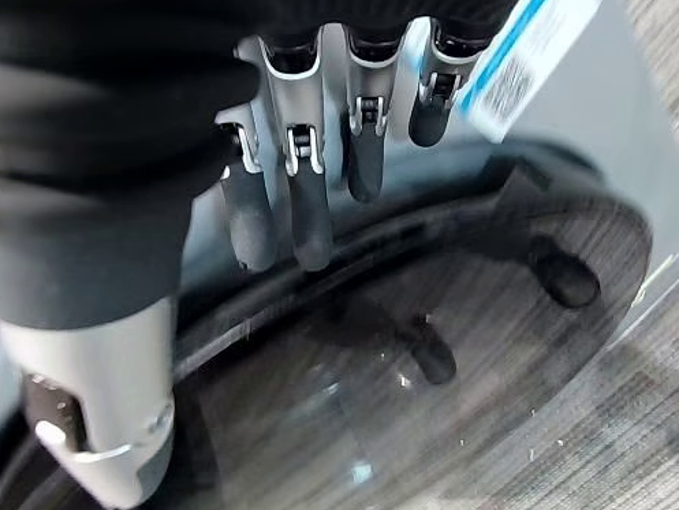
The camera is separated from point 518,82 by 164 mm.
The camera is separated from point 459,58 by 115 mm.
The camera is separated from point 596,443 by 610 mm.
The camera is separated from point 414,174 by 167 mm.
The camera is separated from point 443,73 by 123 mm.
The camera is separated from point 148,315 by 64 mm.
